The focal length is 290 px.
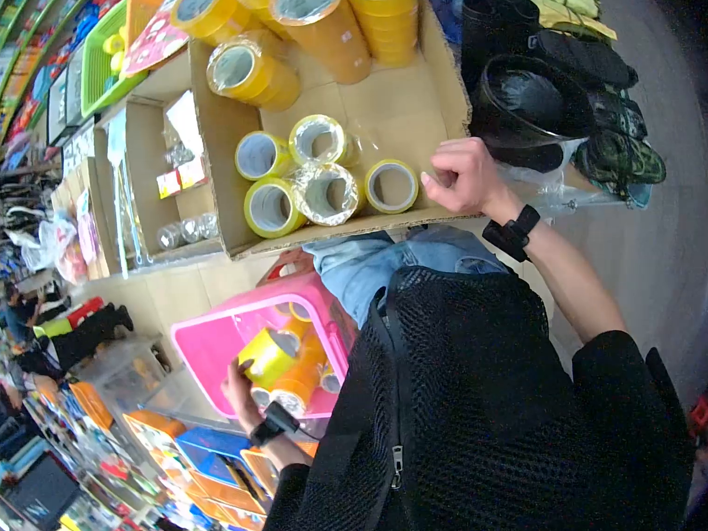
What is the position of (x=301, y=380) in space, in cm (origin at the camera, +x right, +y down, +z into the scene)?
(-15.0, 34.1, 79.9)

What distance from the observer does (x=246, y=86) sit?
1.176 feet

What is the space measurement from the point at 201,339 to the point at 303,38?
0.91m

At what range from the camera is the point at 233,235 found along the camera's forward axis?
432mm

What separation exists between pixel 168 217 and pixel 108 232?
0.26m

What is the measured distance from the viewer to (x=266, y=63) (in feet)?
1.19

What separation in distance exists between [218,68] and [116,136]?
19.26 inches

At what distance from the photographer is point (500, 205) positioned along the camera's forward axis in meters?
0.30

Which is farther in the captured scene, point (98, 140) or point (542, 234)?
point (98, 140)

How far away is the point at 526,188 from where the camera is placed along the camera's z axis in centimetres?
47.2

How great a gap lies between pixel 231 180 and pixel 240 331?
0.73 metres

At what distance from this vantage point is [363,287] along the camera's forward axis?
0.55 meters

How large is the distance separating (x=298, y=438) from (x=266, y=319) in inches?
22.50

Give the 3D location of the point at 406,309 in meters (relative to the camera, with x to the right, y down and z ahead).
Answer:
(0.060, 0.050, 0.324)

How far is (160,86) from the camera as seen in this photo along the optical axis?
445 mm

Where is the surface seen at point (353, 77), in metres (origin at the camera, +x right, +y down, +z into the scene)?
(0.008, -0.355, 0.464)

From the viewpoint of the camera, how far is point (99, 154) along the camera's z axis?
1.779 feet

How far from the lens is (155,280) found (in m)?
1.60

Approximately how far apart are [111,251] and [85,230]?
0.11 m
